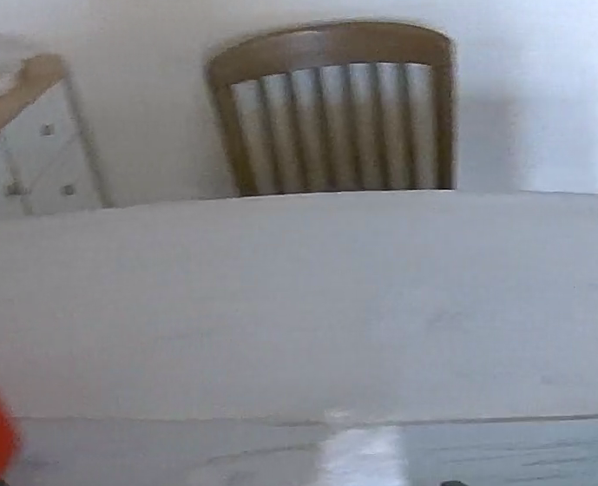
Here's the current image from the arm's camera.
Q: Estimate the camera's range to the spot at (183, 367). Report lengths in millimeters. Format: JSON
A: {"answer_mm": 454}
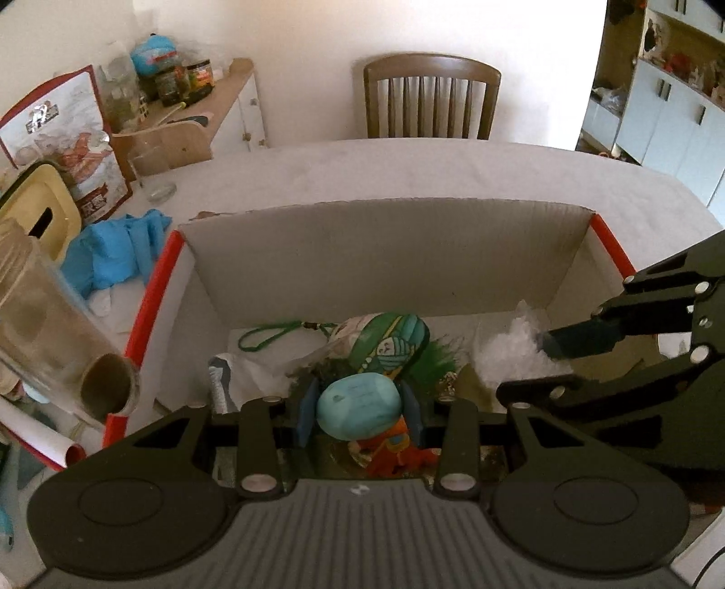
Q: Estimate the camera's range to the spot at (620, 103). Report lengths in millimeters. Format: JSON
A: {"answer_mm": 1721}
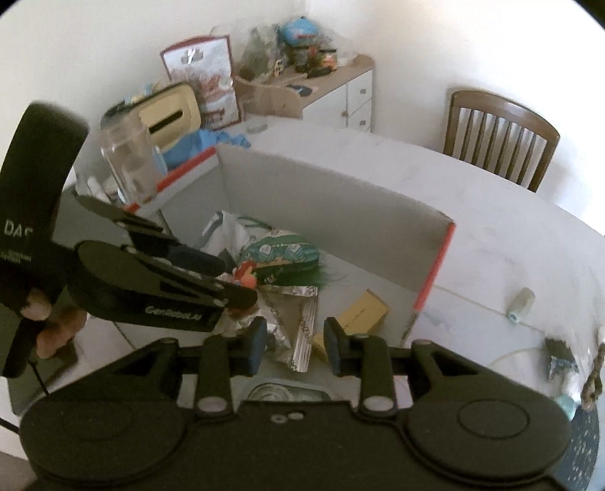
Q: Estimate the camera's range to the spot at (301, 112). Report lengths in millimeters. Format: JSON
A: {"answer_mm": 612}
